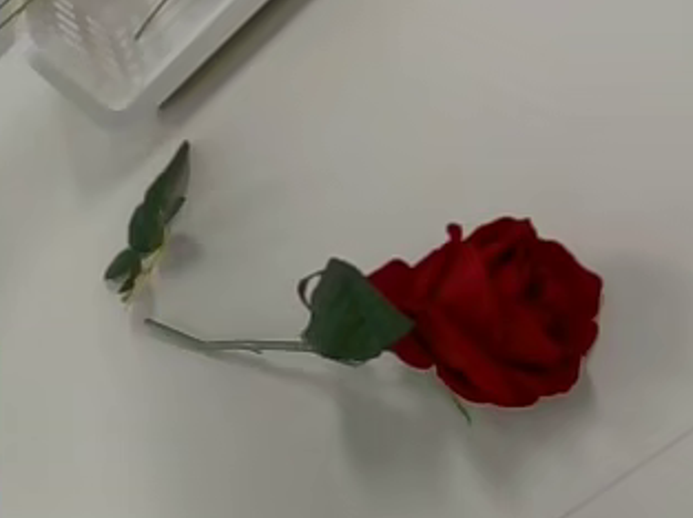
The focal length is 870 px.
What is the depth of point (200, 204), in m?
0.618
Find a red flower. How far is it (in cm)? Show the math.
Location: (503, 311)
Endpoints: (395, 348), (599, 278)
Size in pixels = sqrt((599 - 395)^2 + (348 - 278)^2) = 216 px
Real size: about 8.8 cm
Distance = focal length * real size / size in pixels = 870 * 8.8 / 216 = 35.4 cm
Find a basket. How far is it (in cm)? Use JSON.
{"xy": [111, 36], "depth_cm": 83.0}
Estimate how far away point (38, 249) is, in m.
0.754
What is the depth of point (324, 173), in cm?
54.4
